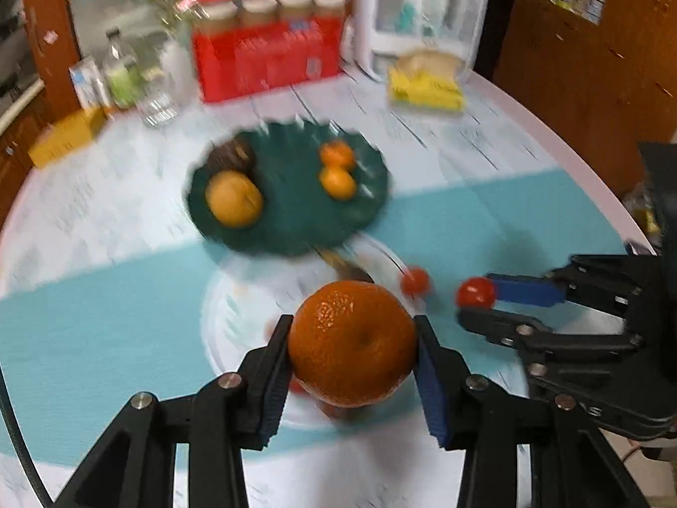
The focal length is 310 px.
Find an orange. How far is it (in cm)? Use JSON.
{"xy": [351, 341], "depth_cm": 9.8}
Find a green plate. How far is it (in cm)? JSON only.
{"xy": [299, 220], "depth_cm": 32.5}
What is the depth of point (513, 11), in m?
1.452
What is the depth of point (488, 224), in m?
0.349
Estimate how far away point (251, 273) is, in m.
0.288
